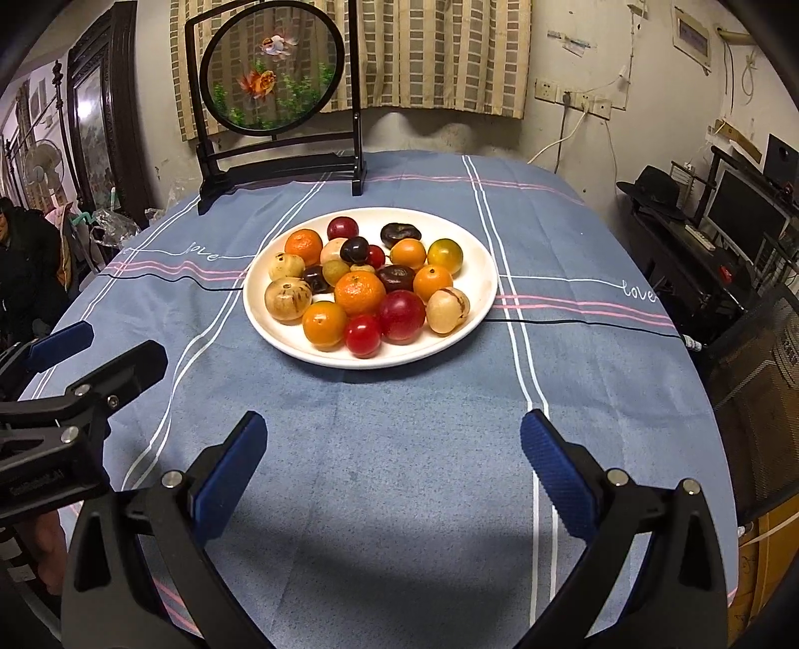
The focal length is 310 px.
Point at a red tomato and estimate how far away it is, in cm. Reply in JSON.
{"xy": [362, 336], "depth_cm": 23.6}
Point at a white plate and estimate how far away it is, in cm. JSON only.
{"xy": [475, 278], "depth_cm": 30.4}
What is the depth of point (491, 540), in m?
0.150
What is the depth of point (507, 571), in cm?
13.4
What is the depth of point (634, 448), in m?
0.174
